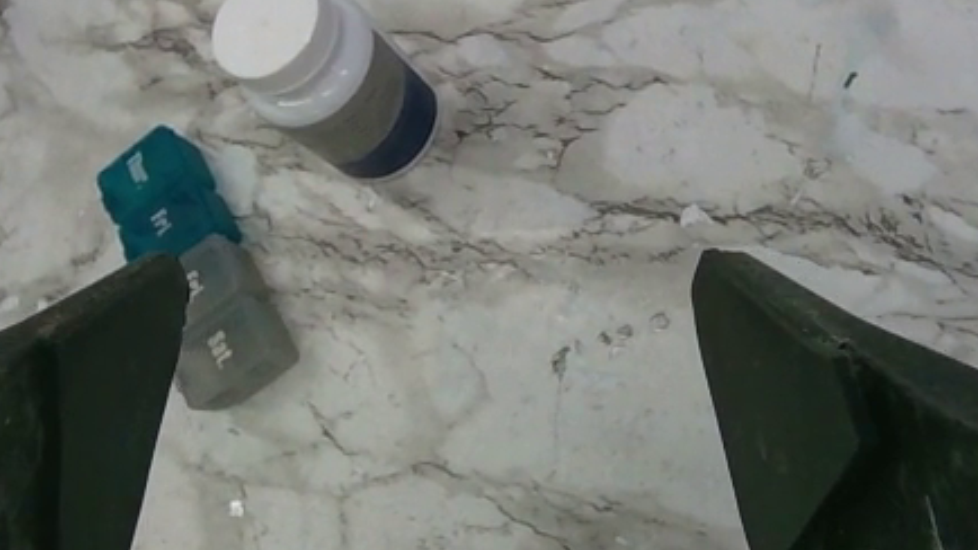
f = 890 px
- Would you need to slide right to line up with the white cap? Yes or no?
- no
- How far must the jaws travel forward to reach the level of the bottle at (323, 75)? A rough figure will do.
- 12 cm
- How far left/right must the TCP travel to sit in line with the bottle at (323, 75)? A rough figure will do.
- left 4 cm
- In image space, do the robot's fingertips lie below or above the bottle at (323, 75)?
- below
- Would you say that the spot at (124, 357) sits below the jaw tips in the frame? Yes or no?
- yes
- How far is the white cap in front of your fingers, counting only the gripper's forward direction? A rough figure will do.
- 12 cm
